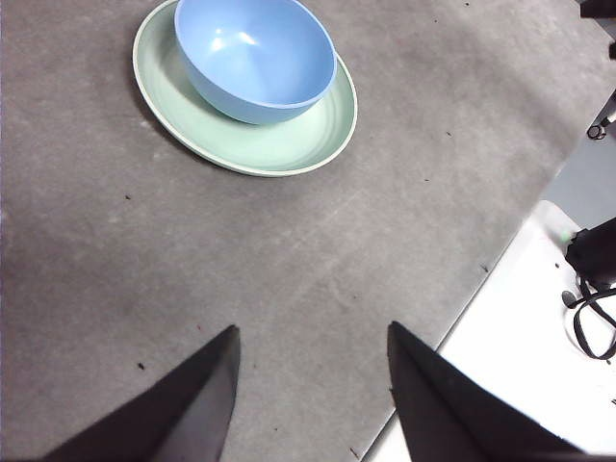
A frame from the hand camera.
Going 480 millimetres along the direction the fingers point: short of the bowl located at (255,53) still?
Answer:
No
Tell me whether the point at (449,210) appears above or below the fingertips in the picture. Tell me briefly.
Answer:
The point at (449,210) appears above the fingertips in the picture.
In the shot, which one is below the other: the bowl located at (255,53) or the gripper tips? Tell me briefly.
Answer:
The gripper tips appear below the bowl located at (255,53) in the shot.
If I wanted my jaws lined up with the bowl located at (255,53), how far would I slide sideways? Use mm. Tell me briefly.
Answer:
Best guess: 59 millimetres left.
